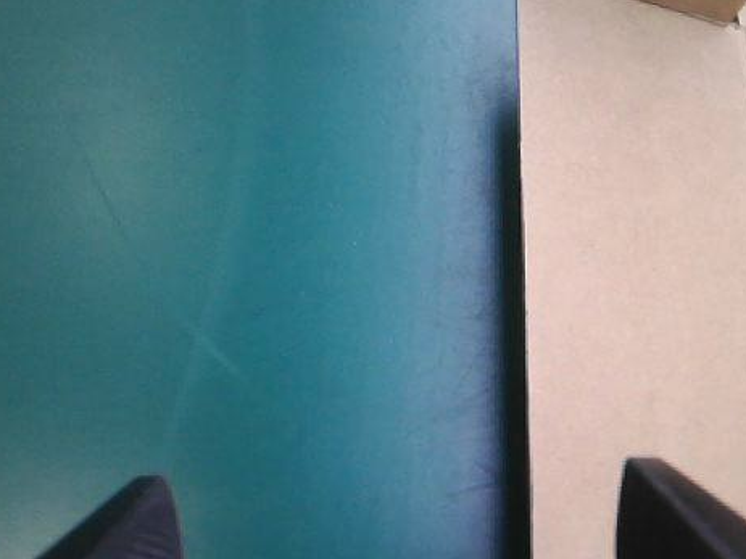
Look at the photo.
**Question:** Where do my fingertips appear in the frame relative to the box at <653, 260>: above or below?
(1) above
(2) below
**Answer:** 2

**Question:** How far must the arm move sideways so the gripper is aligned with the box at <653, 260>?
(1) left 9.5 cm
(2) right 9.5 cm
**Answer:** 2

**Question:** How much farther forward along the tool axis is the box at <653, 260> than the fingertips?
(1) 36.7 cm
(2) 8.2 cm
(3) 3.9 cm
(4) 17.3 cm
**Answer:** 4

